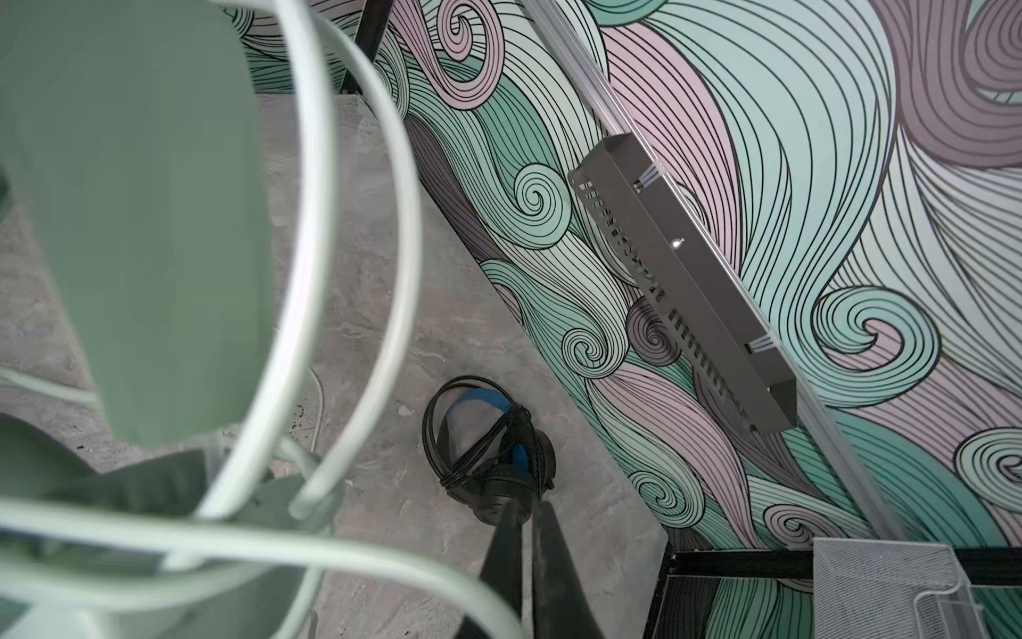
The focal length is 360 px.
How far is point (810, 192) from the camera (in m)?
0.46
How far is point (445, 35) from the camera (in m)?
0.64
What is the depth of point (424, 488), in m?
0.52
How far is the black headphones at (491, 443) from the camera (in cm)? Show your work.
Physical size ≈ 17.1 cm
Edge pixels: (448, 495), (522, 406)
Size in the image = √((522 - 448)² + (495 - 406)²) = 116 px
Depth = focal length · physical size / size in the image = 360 · 17.1 / 116 = 53.1 cm
